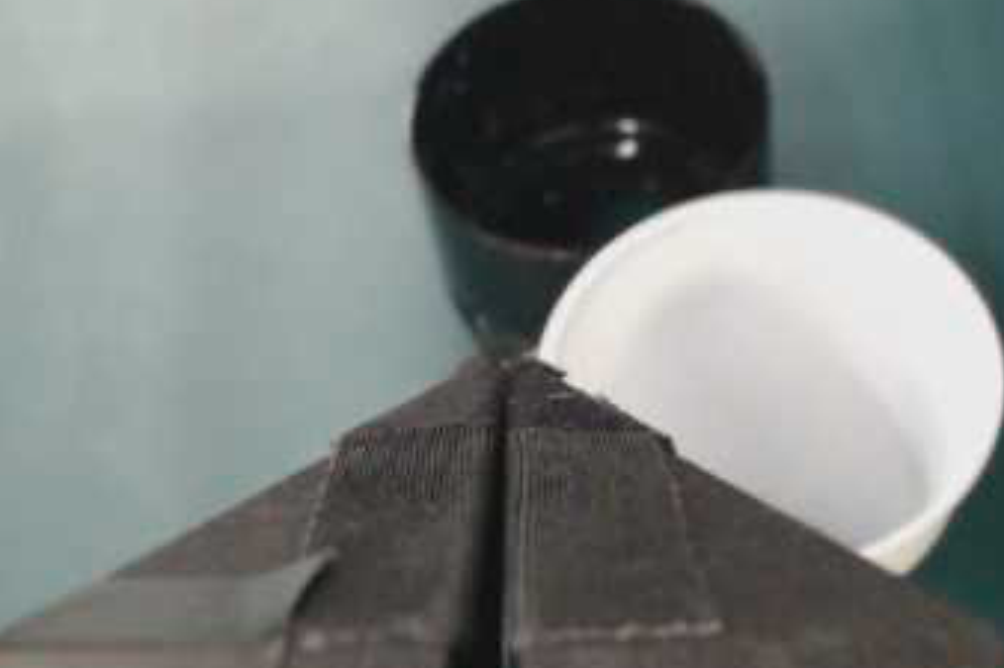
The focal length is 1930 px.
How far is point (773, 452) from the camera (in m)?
0.389
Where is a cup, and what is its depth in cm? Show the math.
Location: (815, 354)
Opposite edges: (615, 241), (991, 450)
Span in pixels = √((991 − 615)² + (450 − 241)²) = 430 px
Physical span ≈ 7.9 cm
Distance from the camera = focal length × physical span ÷ span in pixels = 1930 × 7.9 ÷ 430 = 35.5 cm
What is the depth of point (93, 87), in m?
0.489
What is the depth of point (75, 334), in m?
0.445
